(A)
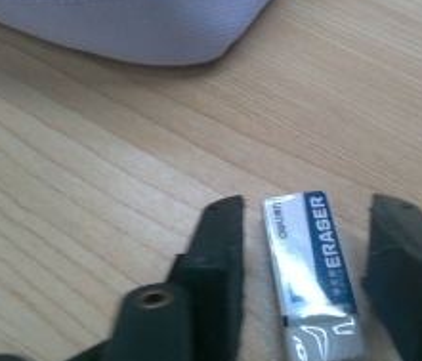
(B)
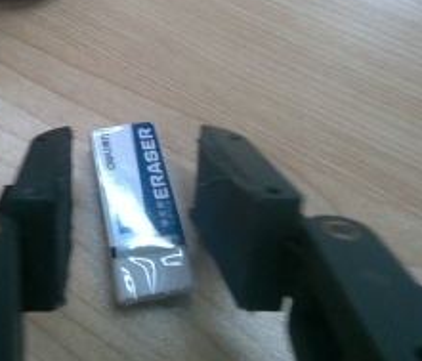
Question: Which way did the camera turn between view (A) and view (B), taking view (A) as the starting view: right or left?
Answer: right

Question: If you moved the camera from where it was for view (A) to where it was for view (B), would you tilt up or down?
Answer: down

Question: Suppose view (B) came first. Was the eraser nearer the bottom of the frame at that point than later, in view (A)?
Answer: no

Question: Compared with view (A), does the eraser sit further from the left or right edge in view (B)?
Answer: right

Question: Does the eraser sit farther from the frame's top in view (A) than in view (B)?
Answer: yes

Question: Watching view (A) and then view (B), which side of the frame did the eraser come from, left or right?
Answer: right

